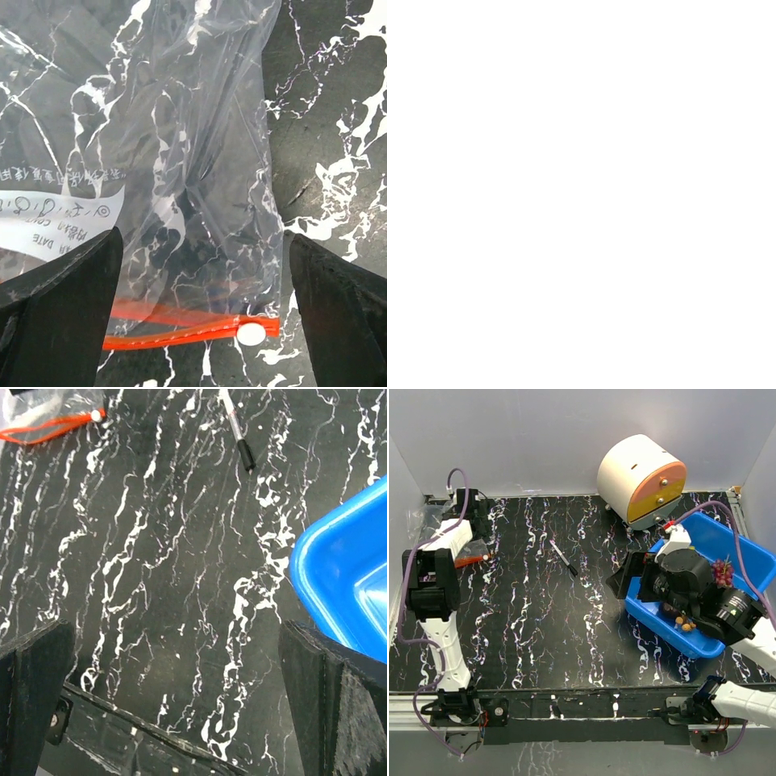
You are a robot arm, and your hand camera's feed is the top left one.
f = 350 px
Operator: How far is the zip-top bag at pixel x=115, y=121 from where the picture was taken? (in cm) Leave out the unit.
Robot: 19.9
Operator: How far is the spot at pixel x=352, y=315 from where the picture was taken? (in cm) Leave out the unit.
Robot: 8.1
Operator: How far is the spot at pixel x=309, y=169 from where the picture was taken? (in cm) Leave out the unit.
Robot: 18.5
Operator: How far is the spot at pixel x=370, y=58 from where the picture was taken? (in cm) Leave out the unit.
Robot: 17.5
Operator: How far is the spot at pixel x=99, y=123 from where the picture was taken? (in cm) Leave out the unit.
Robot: 20.1
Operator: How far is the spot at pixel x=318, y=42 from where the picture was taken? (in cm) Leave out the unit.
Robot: 17.9
